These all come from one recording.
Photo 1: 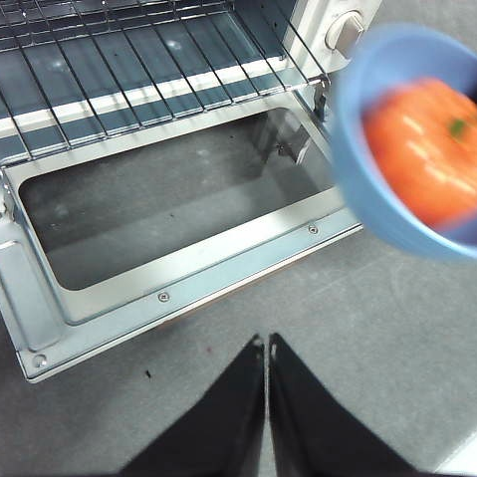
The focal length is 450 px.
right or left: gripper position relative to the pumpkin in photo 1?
left
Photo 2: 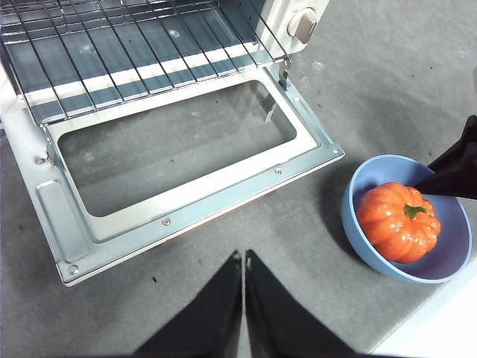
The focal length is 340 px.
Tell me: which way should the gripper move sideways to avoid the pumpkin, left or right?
left
